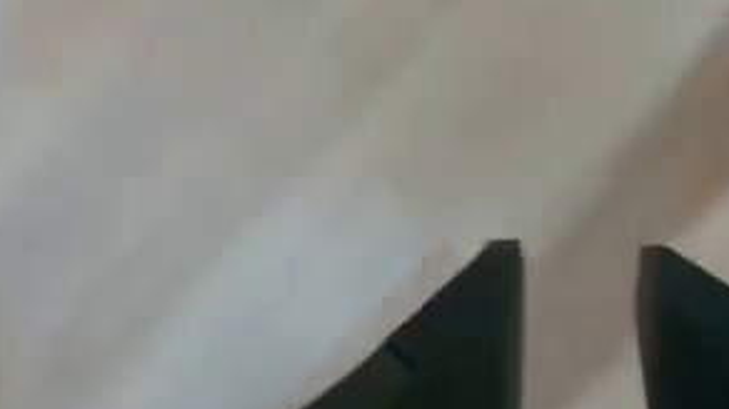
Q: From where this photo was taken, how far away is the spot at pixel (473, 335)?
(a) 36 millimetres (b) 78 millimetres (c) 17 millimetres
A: (b)
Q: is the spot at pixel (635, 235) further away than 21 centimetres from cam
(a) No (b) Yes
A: (b)
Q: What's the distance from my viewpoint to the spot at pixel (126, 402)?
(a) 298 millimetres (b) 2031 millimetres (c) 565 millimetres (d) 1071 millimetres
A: (a)
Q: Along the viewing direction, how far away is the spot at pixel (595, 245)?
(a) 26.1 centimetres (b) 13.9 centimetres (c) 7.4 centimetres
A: (a)
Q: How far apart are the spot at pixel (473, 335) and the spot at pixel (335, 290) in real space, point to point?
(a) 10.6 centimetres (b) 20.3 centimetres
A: (b)
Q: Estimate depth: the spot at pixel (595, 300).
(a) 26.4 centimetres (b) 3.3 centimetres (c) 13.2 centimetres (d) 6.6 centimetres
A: (a)
